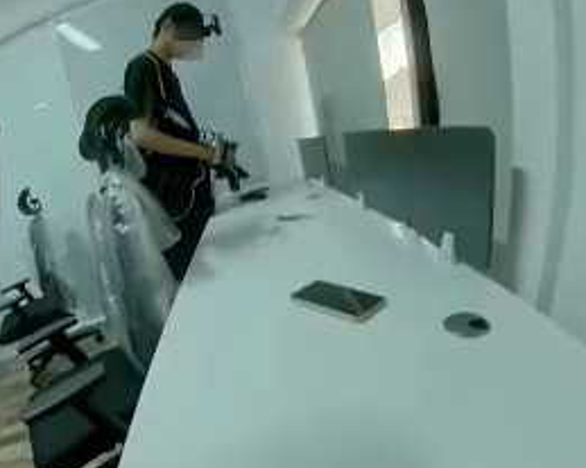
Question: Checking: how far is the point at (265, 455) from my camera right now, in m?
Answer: 0.286 m

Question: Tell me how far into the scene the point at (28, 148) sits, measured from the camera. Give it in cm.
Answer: 212.9 cm

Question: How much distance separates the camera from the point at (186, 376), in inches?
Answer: 17.5 in

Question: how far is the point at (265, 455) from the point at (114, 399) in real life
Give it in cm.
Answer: 79.0 cm

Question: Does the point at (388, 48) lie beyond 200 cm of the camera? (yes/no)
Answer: no

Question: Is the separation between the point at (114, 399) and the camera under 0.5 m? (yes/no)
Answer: no

